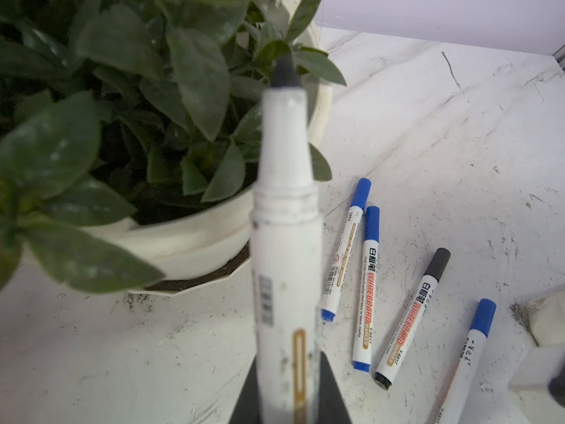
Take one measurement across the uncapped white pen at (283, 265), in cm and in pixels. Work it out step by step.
Real span ~ 1.3 cm
Endpoints: (252, 265), (321, 265)
Apparent span = 321 - 252 = 69 px
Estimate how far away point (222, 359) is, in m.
0.20
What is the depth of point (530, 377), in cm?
11.5
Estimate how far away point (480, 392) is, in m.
0.23
